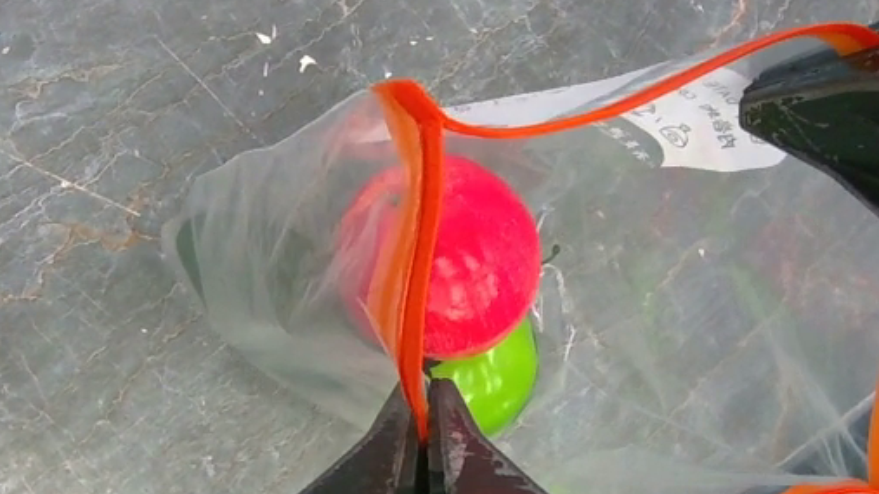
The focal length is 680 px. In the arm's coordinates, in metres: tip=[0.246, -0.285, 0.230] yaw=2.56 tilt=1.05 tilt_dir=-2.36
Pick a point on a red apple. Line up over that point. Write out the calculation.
Red apple: pixel (484, 279)
Where the gripper would land: (293, 395)
Error right in the image: about 0.052 m
Error up in the image: about 0.041 m
Image right, in the arm's axes = (cos(yaw), sin(yaw)) = (cos(2.56), sin(2.56)) = (-0.836, 0.549)
Image up, in the arm's axes = (-sin(yaw), cos(yaw)) = (-0.549, -0.836)
Move = error right * image right + error up * image up = 0.052 * (-0.836, 0.549) + 0.041 * (-0.549, -0.836) = (-0.066, -0.006) m
New position = tip + move = (0.246, -0.285) + (-0.066, -0.006) = (0.180, -0.291) m
Length of the move = sqrt((-0.066)^2 + (-0.006)^2) = 0.066 m
Lined up to begin with (within 0.02 m)? 0.066 >= 0.02, so no
